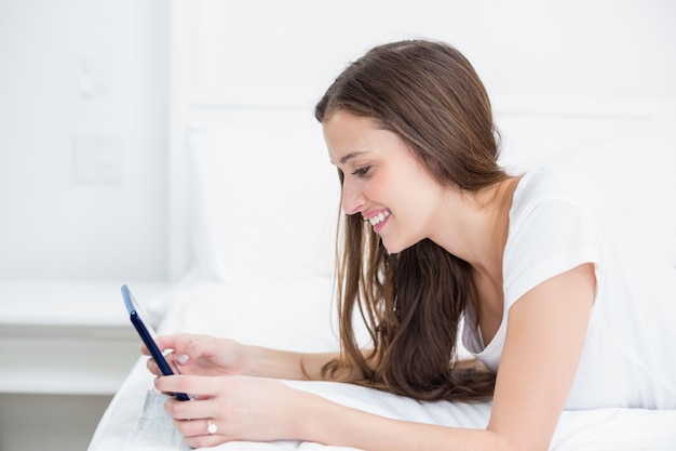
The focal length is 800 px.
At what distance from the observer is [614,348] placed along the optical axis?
1076mm

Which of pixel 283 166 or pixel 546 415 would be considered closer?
pixel 546 415

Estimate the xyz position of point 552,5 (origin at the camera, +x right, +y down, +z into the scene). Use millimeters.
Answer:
(605, -619, 2266)

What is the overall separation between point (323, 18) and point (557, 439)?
5.14 feet

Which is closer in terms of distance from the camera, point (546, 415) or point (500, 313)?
point (546, 415)

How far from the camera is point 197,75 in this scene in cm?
222

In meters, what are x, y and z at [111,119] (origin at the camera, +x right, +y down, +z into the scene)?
(-0.64, -0.30, 2.28)

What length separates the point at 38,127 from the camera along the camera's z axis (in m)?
2.28

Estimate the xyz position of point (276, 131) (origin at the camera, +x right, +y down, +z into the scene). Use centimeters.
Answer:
(-17, -26, 221)

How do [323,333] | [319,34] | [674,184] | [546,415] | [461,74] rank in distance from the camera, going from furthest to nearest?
[319,34]
[674,184]
[323,333]
[461,74]
[546,415]

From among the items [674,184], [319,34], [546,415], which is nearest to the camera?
[546,415]

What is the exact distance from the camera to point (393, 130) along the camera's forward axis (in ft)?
3.44

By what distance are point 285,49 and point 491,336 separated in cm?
129

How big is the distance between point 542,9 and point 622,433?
1.58 m

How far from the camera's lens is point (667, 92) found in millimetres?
2299

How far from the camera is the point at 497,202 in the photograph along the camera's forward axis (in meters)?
1.14

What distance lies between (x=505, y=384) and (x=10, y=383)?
1384mm

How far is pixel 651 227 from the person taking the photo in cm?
180

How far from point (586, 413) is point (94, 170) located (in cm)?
166

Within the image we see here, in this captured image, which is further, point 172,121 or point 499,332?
point 172,121

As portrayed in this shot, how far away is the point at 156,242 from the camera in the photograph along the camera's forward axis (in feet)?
7.63

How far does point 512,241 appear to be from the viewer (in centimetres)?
101

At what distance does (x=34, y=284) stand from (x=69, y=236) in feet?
0.65
